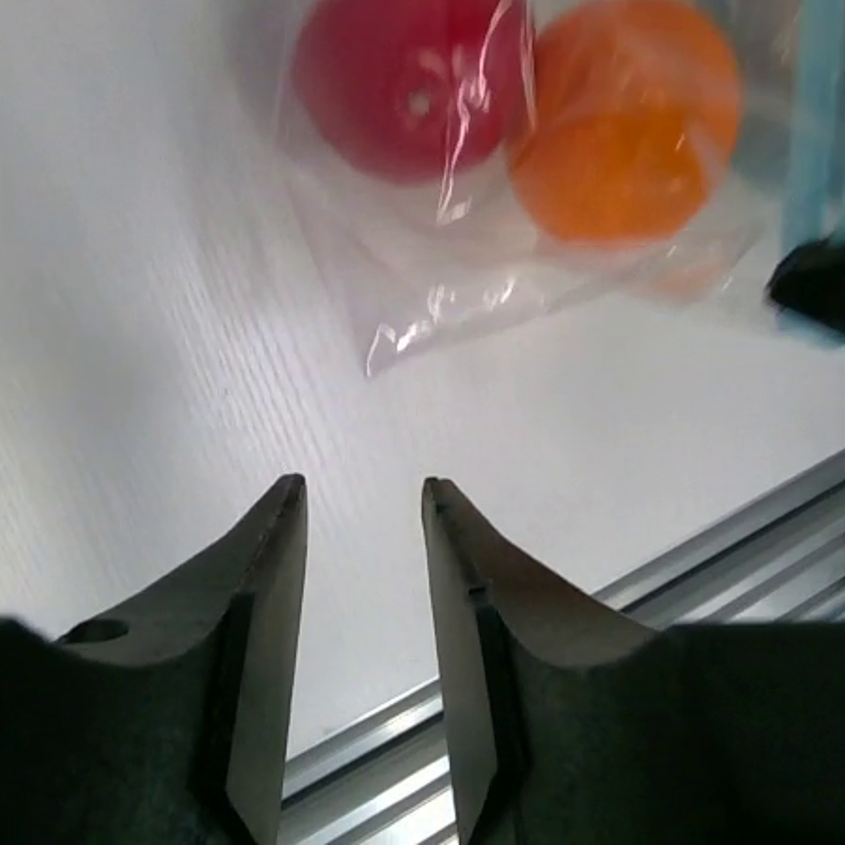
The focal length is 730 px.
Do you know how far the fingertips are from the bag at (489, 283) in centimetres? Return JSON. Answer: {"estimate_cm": 18.7}
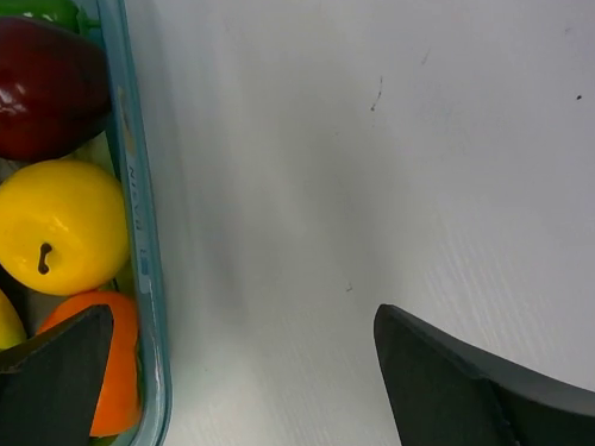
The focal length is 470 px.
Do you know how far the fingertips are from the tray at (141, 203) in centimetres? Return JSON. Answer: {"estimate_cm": 13.0}
